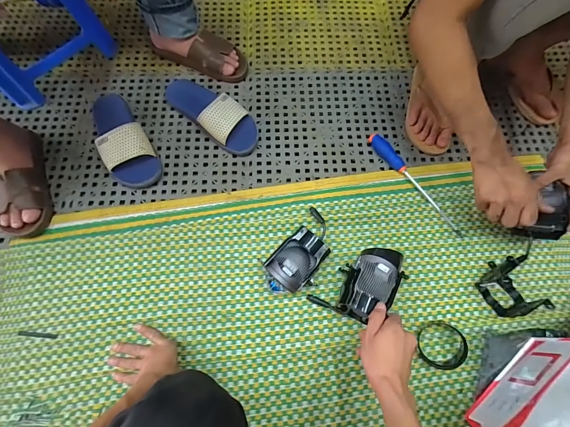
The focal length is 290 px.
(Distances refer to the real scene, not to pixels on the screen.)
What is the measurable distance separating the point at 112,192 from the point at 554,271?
0.967 meters

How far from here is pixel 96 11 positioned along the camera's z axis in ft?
2.683

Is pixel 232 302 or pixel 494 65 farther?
pixel 494 65

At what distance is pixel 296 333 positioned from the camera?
0.564m

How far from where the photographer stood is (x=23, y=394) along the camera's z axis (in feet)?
1.710

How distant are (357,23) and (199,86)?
48.9cm

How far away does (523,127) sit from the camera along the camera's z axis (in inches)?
29.03

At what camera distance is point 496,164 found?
51.6 centimetres

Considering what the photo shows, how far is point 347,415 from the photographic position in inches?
20.59

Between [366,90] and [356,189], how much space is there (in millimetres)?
292

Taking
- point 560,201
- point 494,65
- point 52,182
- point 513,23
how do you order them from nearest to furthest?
point 513,23, point 560,201, point 52,182, point 494,65

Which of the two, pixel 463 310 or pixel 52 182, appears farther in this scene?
pixel 52 182

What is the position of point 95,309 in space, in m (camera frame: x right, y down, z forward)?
(-0.368, 0.187, 0.568)

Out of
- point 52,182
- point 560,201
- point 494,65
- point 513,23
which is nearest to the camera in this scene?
point 513,23

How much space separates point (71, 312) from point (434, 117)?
87.8 cm

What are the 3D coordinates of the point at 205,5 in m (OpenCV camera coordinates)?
(-0.229, -0.599, 0.840)

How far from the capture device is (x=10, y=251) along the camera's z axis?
0.588m

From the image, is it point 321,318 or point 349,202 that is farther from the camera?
point 349,202

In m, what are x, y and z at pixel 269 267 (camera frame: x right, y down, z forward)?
(-0.028, 0.102, 0.545)

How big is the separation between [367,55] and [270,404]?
2.841 ft

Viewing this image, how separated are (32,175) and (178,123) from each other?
321 mm

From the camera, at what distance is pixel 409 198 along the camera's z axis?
2.165ft

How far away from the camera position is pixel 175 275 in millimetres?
594
